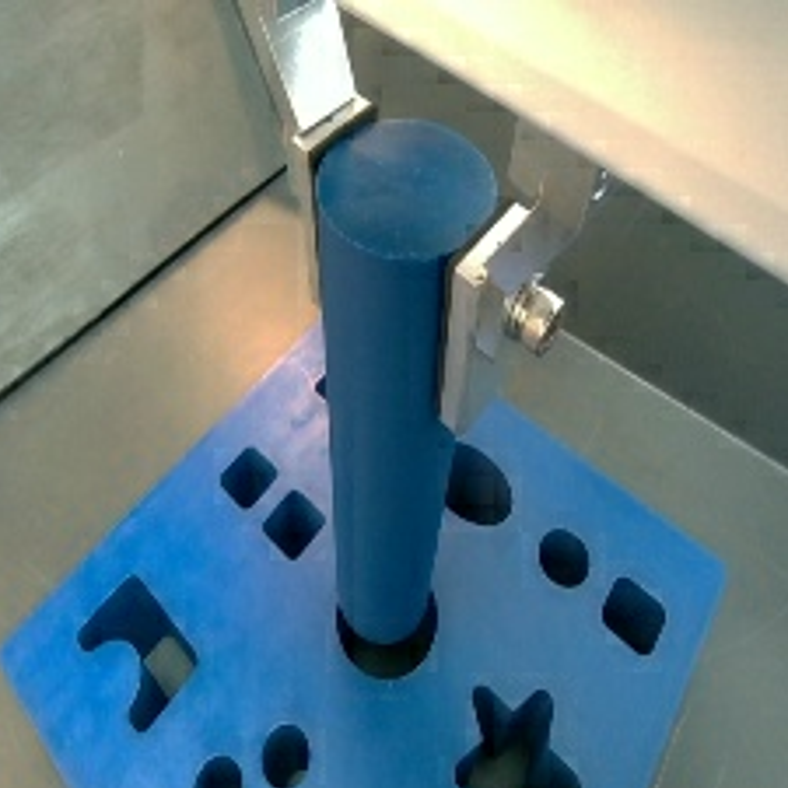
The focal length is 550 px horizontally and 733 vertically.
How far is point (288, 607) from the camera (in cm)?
23.7
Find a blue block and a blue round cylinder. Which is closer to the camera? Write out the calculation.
Blue block: pixel (194, 688), depth ≈ 22.1 cm
Blue round cylinder: pixel (397, 201), depth ≈ 11.0 cm
Comparison: 11.0 < 22.1
Closer: blue round cylinder
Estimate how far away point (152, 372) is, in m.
0.374
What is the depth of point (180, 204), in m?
0.435
